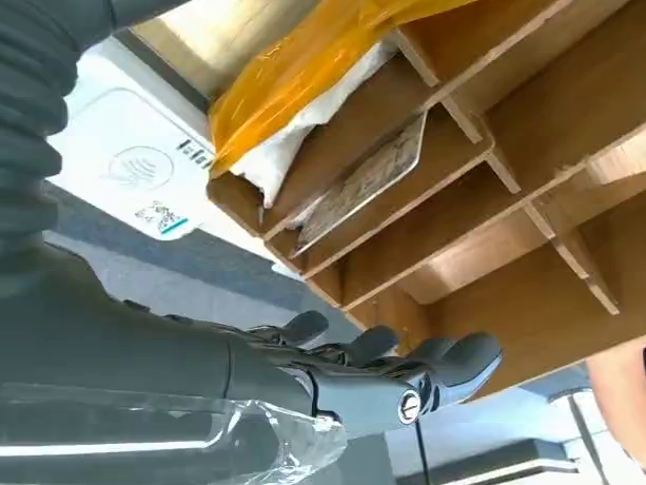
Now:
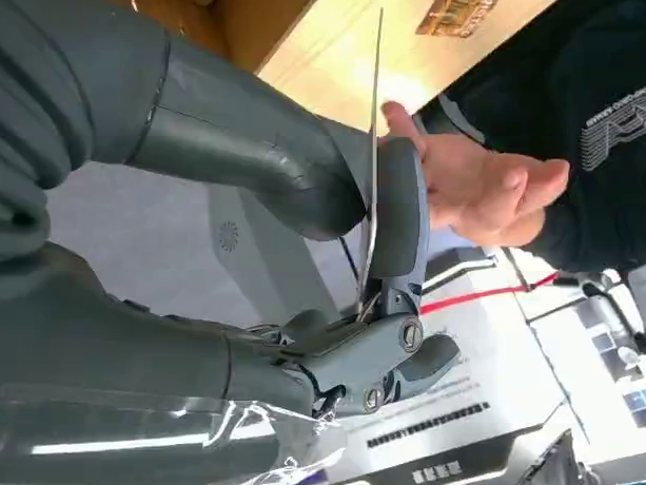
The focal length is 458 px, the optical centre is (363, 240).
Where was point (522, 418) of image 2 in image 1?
out of view
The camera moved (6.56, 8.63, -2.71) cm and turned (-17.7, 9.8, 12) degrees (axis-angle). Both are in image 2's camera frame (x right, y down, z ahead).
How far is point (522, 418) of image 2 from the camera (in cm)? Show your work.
Same point in image 1: out of view, so can't triangulate
Depth ~ 417.1 cm
